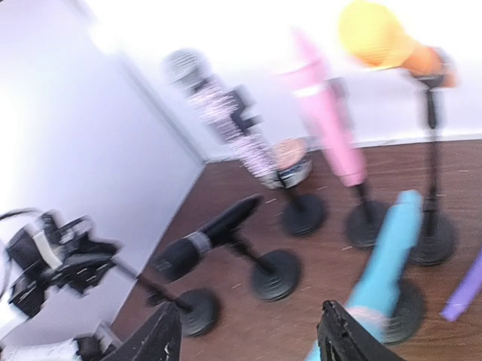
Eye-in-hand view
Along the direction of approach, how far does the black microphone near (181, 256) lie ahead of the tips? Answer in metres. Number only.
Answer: 0.172
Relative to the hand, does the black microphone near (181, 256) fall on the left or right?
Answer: left
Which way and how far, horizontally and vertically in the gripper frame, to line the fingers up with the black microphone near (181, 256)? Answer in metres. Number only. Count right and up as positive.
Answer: (-0.079, -0.119)
